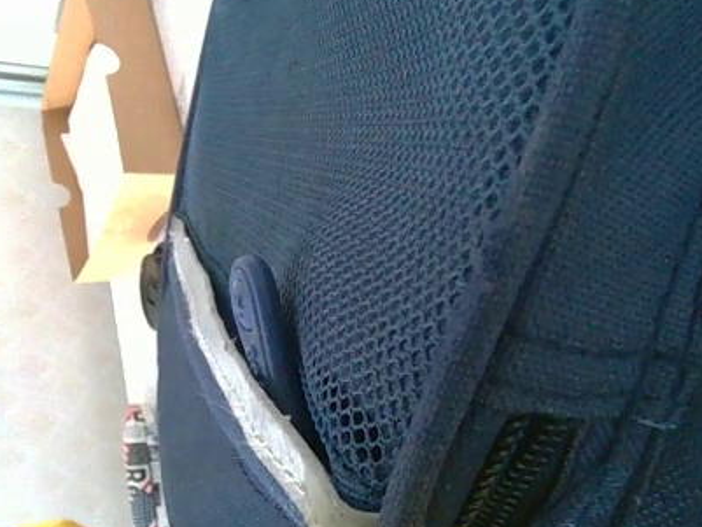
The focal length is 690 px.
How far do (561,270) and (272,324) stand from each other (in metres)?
0.05

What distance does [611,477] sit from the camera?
0.09m

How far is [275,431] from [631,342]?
0.05m

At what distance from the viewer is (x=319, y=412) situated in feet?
0.32

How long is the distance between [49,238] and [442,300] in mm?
854

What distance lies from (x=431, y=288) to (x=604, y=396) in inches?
1.01

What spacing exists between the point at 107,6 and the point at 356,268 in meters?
0.60

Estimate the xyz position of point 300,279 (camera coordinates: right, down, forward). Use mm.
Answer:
(-8, 3, 111)

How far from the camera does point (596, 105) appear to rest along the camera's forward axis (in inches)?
2.89

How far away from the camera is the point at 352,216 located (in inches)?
4.05

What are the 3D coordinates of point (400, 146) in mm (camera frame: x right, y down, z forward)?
(7, -16, 98)

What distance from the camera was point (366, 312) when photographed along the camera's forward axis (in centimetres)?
9.3

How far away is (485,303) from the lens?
0.236 ft

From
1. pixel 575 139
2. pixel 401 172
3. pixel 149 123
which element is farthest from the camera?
pixel 149 123

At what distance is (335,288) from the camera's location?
0.10 meters

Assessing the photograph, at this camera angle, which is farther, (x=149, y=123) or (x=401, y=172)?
(x=149, y=123)

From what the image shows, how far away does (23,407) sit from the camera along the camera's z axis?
30.65 inches

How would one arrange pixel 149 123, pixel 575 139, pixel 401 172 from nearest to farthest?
pixel 575 139 < pixel 401 172 < pixel 149 123

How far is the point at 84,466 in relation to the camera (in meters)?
0.80

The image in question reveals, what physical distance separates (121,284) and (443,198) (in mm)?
725

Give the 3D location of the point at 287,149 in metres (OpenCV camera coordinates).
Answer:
(-0.012, -0.021, 0.133)

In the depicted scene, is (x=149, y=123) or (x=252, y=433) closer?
(x=252, y=433)
